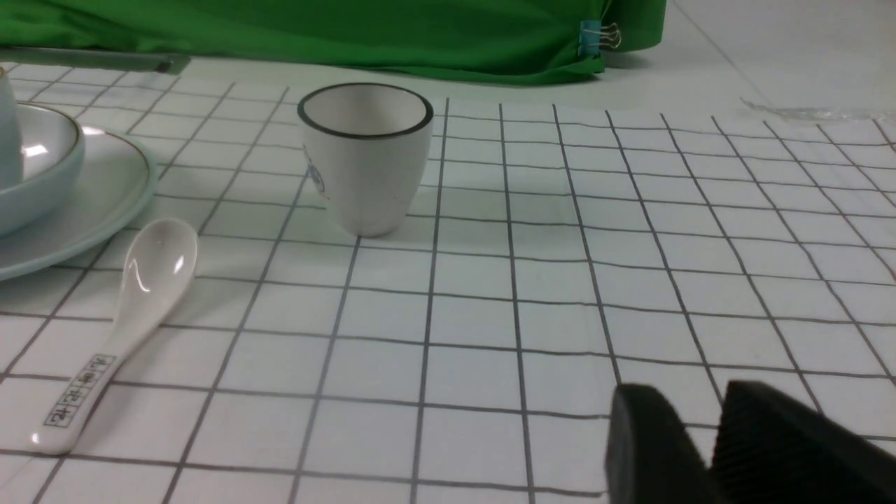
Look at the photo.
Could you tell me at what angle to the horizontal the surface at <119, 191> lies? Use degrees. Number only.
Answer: 17
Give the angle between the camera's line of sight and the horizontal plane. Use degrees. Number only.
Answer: 36
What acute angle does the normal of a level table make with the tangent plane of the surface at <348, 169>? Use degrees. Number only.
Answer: 13
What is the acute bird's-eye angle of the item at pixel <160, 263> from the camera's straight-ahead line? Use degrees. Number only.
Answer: 3
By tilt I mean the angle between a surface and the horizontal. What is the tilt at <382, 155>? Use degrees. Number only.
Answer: 83
